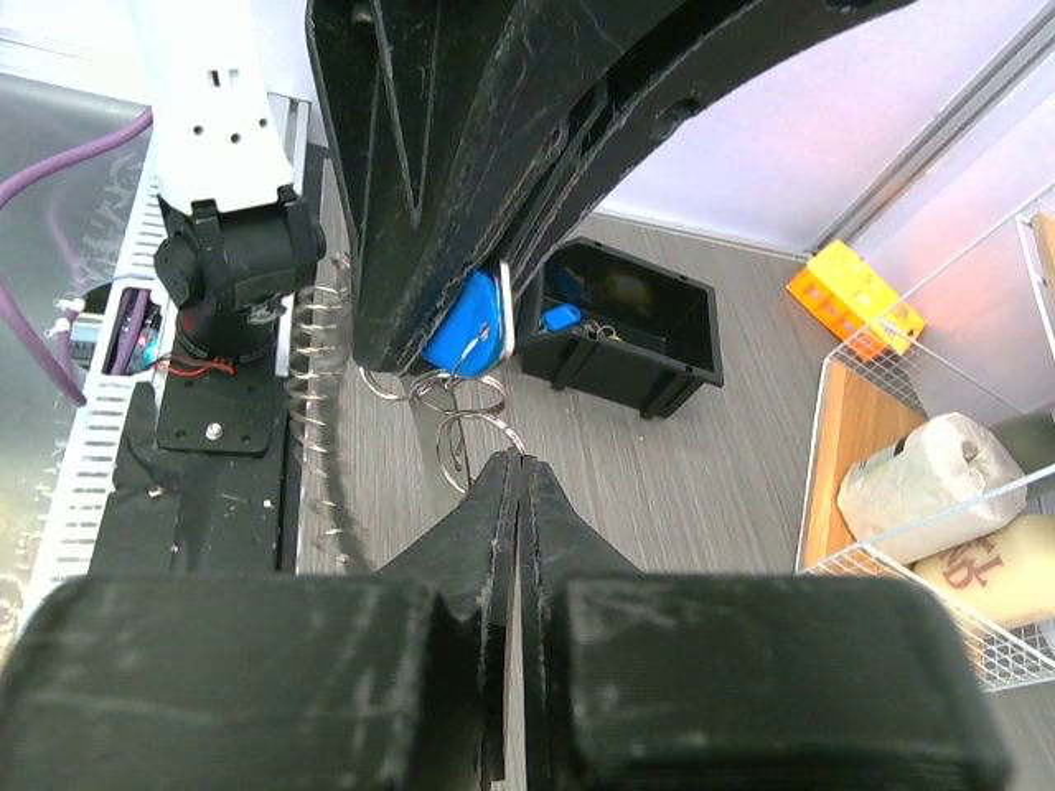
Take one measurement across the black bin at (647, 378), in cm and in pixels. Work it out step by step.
Actual size ≈ 13.2 cm
Edges: (600, 397), (652, 265)
Apparent size = √((652 − 600)² + (397 − 265)²) = 142 px
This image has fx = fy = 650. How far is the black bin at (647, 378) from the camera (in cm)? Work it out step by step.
Distance = focal length × actual size ÷ apparent size = 650 × 13.2 ÷ 142 = 60.4 cm
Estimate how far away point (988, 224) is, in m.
0.739
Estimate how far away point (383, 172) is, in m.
0.135
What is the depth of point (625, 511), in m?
0.529
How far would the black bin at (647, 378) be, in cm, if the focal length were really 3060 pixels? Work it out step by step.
Distance = focal length × actual size ÷ apparent size = 3060 × 13.2 ÷ 142 = 284.5 cm
